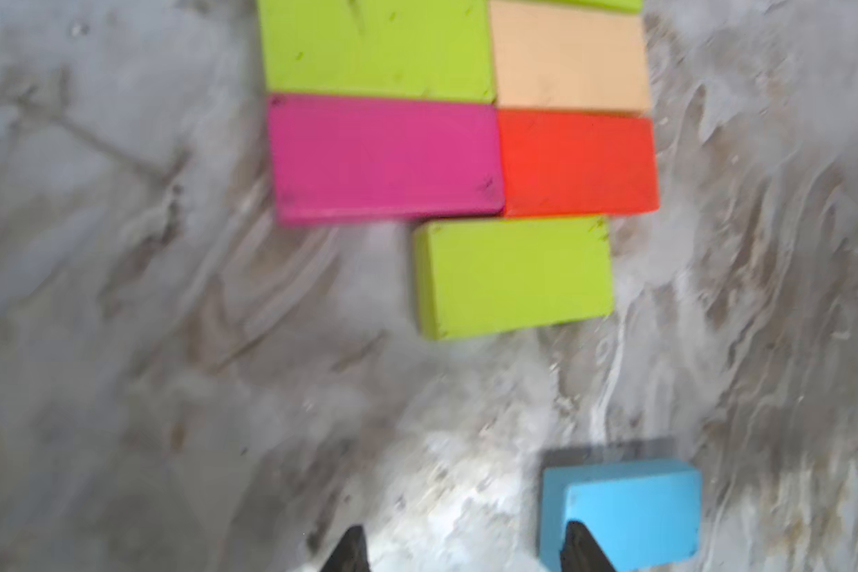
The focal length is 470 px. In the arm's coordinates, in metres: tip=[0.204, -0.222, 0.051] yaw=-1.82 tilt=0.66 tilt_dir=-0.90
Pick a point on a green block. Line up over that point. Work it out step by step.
Green block: at (358, 32)
Going straight down, the gripper lands at: (402, 475)
Error right in the picture ~ -0.016 m
Error up in the picture ~ 0.108 m
Picture right, in the arm's axes = (cos(yaw), sin(yaw)) = (cos(-1.82), sin(-1.82)) = (-0.247, -0.969)
Picture up, in the arm's axes = (-sin(yaw), cos(yaw)) = (0.969, -0.247)
Move = error right * picture right + error up * picture up = -0.016 * (-0.247, -0.969) + 0.108 * (0.969, -0.247) = (0.109, -0.011) m
Target = tip + move = (0.204, -0.222) + (0.109, -0.011) = (0.313, -0.233) m
Length of the move = sqrt(0.109**2 + (-0.011)**2) = 0.110 m
Lined up before the move (within 0.02 m)? 0.110 >= 0.02, so no
